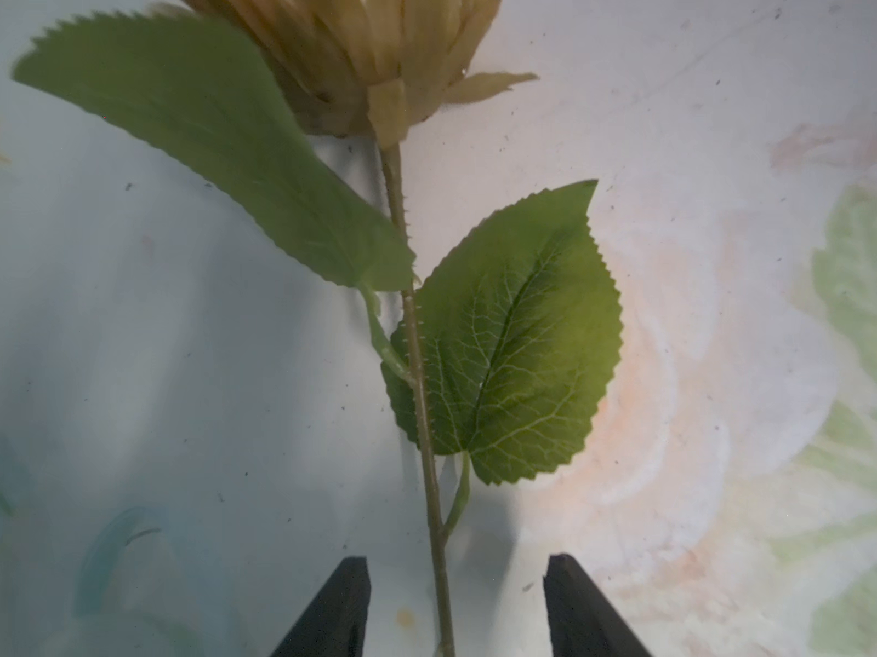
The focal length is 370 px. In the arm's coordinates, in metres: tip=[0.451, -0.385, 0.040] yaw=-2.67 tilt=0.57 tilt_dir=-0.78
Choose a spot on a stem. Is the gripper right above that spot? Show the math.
Stem: at (465, 468)
Going straight down, the gripper lands at: (470, 525)
Error right in the picture ≈ -0.002 m
Error up in the picture ≈ 0.017 m
Picture right, in the arm's axes = (cos(yaw), sin(yaw)) = (cos(-2.67), sin(-2.67)) = (-0.891, -0.454)
Picture up, in the arm's axes = (-sin(yaw), cos(yaw)) = (0.454, -0.891)
Move = error right × picture right + error up × picture up = -0.002 × (-0.891, -0.454) + 0.017 × (0.454, -0.891) = (0.010, -0.014) m
New position = tip + move = (0.451, -0.385) + (0.010, -0.014) = (0.461, -0.399) m
Distance to move = √(0.010² + (-0.014)²) = 0.017 m
Lined up (within 0.02 m)? 0.017 < 0.02, so yes
